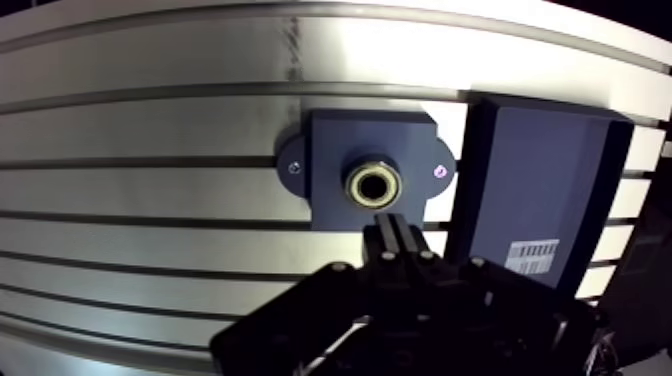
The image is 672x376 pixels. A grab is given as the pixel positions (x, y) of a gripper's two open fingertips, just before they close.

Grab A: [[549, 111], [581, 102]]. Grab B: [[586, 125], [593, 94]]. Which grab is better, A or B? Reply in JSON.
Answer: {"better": "B", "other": "too_narrow"}

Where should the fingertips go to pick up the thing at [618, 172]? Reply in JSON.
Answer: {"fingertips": [[561, 126], [569, 86]]}

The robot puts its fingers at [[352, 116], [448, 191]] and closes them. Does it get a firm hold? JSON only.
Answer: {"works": false, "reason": "finger_hits_object"}

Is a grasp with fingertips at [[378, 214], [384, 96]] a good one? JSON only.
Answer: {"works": true}

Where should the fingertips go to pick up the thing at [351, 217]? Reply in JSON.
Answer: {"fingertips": [[366, 100], [367, 218]]}

